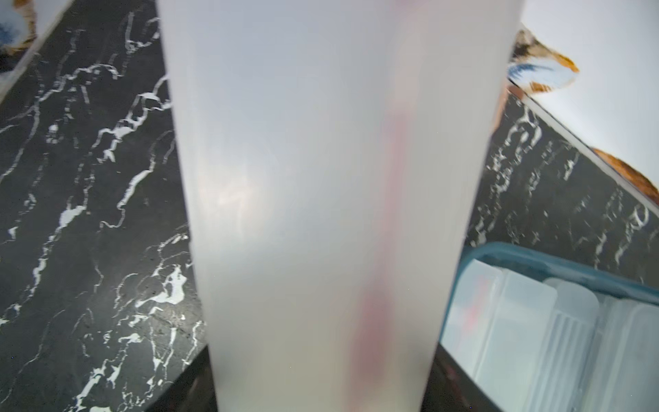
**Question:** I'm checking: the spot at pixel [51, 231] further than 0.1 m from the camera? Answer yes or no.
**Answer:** Yes.

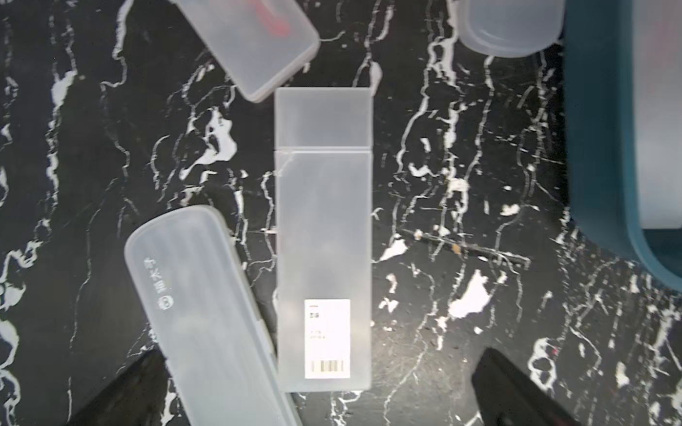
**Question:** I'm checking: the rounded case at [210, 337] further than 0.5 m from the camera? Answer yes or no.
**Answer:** No.

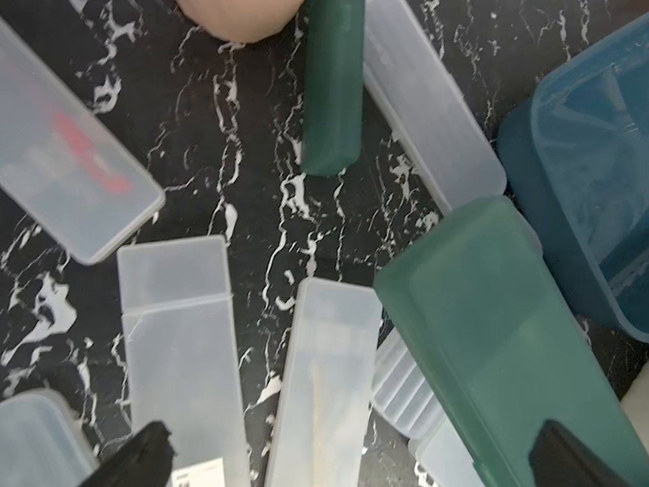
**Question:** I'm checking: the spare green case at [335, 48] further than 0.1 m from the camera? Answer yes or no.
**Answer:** Yes.

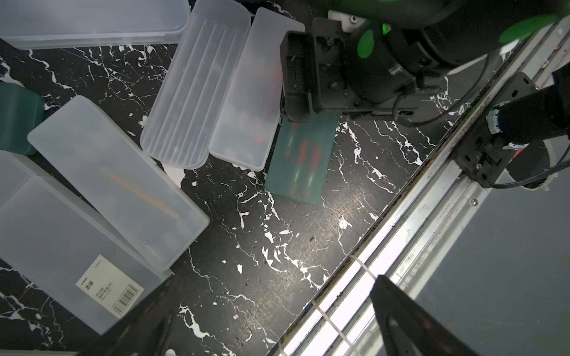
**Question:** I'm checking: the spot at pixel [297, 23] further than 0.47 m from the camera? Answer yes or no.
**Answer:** No.

